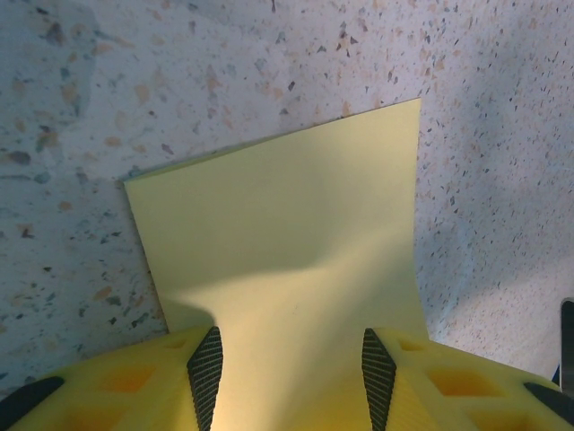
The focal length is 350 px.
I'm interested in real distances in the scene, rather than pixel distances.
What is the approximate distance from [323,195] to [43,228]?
68mm

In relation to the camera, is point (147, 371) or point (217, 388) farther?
point (217, 388)

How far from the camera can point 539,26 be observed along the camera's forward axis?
0.148 m

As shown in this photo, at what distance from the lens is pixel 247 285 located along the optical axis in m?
0.095

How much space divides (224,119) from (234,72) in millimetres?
10

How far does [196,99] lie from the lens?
0.071 meters

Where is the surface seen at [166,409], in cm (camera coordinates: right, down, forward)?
(-2.1, 3.4, 6.0)

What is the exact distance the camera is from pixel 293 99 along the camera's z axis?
85 millimetres

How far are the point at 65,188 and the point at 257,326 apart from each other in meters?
0.063

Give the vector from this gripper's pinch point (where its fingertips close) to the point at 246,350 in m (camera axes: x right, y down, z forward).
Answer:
(-0.013, 0.006, 0.010)

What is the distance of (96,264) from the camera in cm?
6.9

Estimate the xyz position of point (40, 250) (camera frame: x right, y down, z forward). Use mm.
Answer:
(-45, 6, 63)

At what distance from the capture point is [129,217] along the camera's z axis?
0.070m

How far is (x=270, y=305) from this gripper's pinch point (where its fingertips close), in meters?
0.014

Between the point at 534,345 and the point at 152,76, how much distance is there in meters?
0.447

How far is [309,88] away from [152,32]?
39 millimetres

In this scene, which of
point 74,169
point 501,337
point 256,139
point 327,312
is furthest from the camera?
point 501,337

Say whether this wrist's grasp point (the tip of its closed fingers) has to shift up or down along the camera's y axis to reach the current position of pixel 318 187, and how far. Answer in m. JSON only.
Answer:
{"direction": "up", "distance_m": 0.042}

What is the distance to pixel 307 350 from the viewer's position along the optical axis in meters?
0.120

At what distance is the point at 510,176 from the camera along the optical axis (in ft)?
0.595

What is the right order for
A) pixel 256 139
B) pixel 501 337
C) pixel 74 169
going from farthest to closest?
1. pixel 501 337
2. pixel 256 139
3. pixel 74 169

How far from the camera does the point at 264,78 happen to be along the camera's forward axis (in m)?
0.078

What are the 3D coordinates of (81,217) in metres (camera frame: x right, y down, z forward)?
(-0.039, 0.001, 0.065)

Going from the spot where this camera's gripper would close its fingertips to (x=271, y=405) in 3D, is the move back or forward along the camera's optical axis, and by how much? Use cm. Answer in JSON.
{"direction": "forward", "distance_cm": 2.4}

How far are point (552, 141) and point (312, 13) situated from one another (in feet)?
0.629

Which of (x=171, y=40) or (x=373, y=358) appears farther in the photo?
(x=373, y=358)

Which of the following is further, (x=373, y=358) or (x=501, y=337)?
(x=501, y=337)
